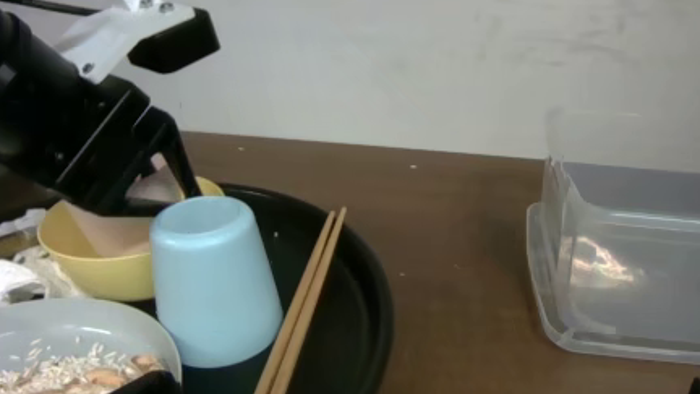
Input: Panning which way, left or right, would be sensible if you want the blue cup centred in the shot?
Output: left
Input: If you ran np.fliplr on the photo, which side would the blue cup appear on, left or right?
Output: right
